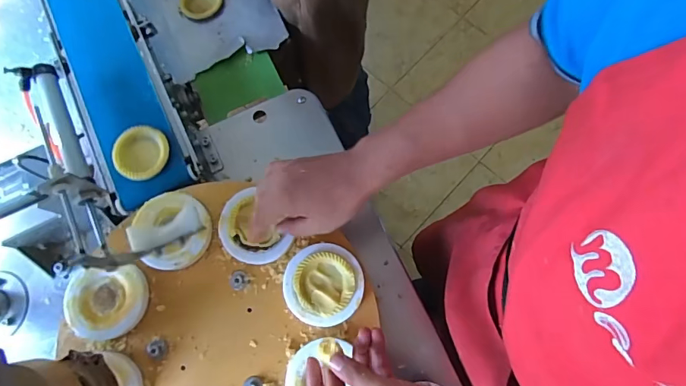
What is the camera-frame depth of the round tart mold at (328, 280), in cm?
54.9
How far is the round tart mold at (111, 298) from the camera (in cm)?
55.1
